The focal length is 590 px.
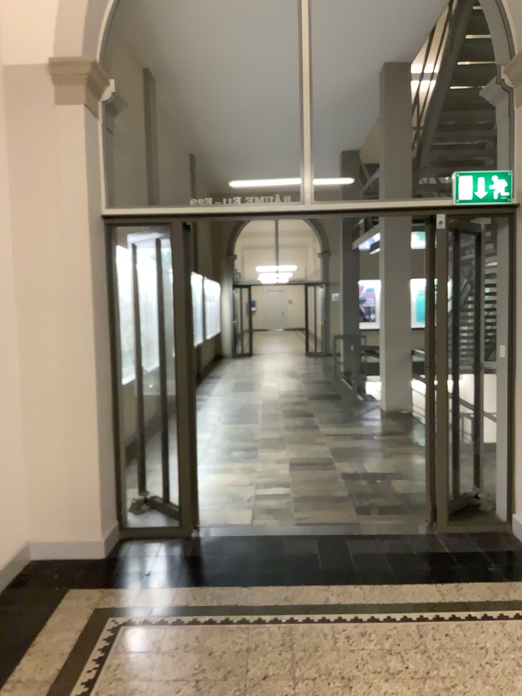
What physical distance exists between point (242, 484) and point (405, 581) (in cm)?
197

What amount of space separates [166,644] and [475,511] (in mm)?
2552

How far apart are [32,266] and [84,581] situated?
1846 millimetres

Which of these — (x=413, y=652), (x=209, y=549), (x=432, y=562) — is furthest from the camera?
(x=209, y=549)

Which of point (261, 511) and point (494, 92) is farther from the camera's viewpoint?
point (261, 511)

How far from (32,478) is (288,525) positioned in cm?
172

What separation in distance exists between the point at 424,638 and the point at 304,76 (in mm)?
3253

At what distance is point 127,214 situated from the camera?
378 centimetres

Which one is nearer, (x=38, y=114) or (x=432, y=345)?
(x=38, y=114)

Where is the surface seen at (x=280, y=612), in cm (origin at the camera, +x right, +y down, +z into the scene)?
(10, 136, 293)

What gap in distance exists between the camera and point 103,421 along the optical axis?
3.70 metres

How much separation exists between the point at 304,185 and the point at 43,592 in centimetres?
287

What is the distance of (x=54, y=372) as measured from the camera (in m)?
3.55

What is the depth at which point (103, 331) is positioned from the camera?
12.3 feet

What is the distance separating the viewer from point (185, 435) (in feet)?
13.0

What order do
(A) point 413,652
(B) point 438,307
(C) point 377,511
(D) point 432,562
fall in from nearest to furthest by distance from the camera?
(A) point 413,652, (D) point 432,562, (B) point 438,307, (C) point 377,511

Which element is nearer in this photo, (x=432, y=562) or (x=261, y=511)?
(x=432, y=562)

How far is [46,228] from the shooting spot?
3482 millimetres

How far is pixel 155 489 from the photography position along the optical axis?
15.0ft

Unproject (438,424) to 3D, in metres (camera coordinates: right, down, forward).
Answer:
(1.18, 0.56, 3.90)

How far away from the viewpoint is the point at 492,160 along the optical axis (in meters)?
4.14

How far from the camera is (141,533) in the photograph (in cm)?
391

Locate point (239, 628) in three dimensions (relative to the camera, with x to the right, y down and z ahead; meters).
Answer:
(-0.10, 1.37, 2.80)
